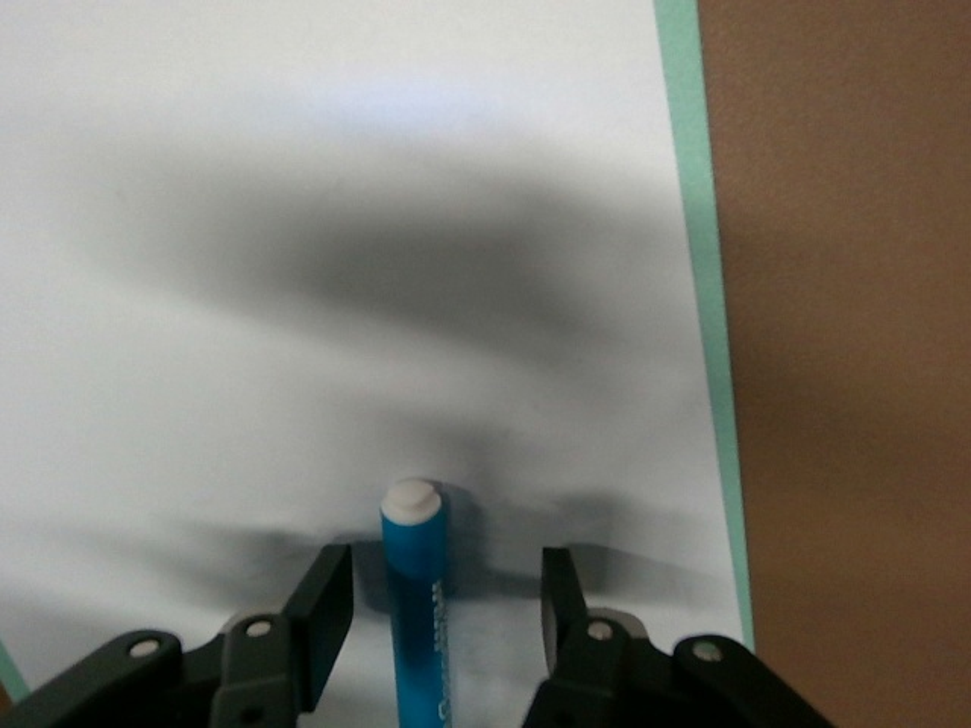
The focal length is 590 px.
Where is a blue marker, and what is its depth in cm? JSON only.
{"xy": [414, 598], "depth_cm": 15.1}
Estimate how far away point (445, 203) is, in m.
0.135
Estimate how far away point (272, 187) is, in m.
0.134
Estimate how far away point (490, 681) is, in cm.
17.5
